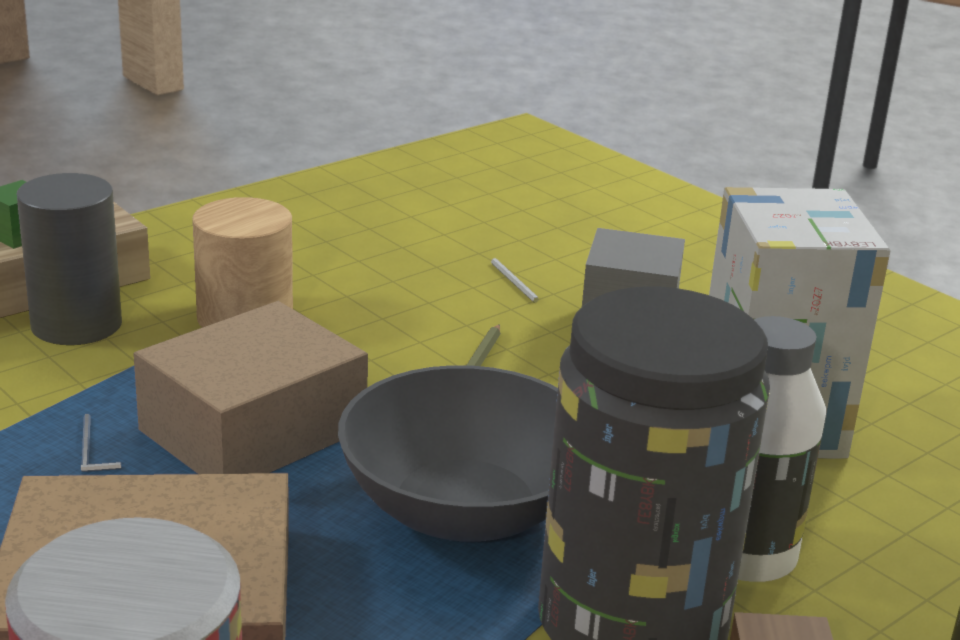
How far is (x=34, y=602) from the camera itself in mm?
459

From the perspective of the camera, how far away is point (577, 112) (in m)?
2.990

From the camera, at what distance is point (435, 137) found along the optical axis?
114.3 centimetres

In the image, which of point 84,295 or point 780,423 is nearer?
point 780,423

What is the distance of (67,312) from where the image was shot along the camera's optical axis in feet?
2.675

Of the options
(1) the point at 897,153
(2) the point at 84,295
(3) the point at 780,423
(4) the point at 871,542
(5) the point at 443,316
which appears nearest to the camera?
(3) the point at 780,423

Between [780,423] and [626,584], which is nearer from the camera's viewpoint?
[626,584]

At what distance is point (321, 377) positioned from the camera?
0.722 meters

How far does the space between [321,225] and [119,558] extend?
52.5 cm

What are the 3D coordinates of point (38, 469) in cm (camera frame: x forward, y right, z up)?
(71.5, -21.6, -7.3)

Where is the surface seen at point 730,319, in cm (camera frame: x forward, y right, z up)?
(57.6, 9.9, 0.0)

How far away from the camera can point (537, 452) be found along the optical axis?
2.377ft

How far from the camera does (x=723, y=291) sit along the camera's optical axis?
0.765m

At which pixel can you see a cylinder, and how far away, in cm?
[241, 257], 81.5 cm

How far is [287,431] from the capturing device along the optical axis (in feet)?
2.361

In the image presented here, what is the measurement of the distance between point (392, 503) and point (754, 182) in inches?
84.79

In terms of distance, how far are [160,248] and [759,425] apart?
1.641 feet

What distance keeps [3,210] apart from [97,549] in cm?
41.0
